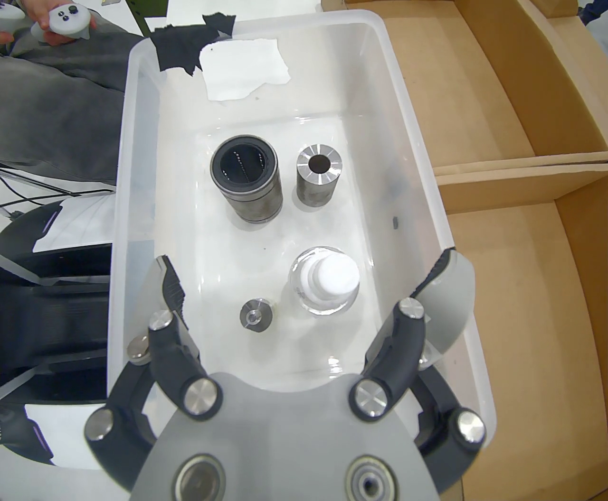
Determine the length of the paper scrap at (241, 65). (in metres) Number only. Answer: 0.072
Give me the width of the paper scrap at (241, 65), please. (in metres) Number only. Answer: 0.048
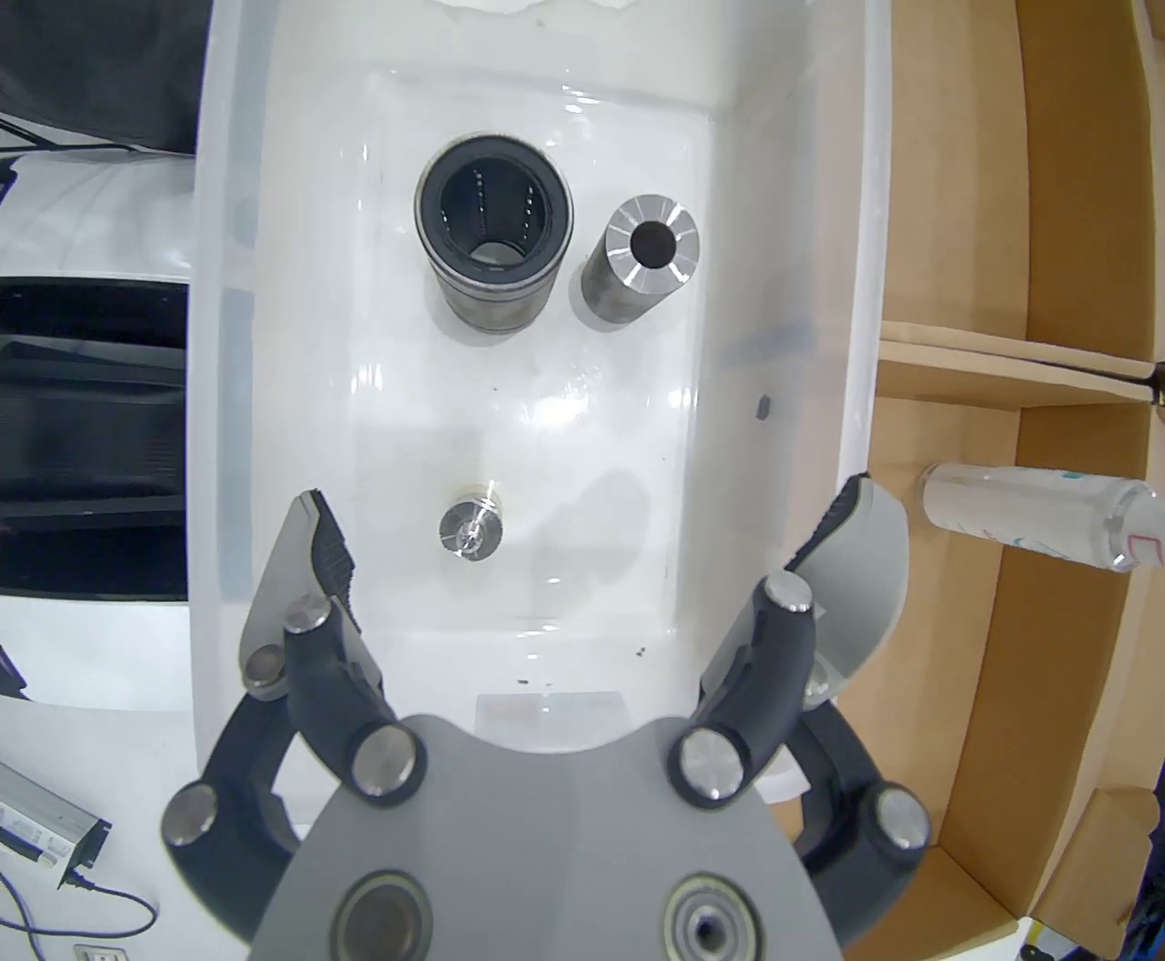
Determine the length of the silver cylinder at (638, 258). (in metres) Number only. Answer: 0.057
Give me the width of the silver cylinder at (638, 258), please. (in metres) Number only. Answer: 0.037
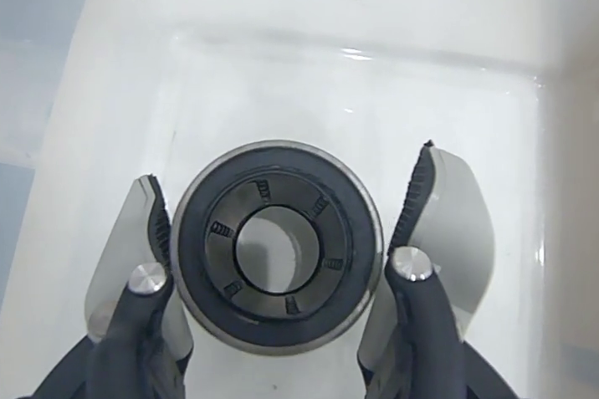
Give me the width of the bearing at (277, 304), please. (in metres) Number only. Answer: 0.051
